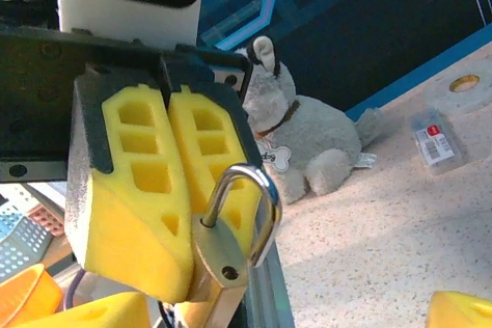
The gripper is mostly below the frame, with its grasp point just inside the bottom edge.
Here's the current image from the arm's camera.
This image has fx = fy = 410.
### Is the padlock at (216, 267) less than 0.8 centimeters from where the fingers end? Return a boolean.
False

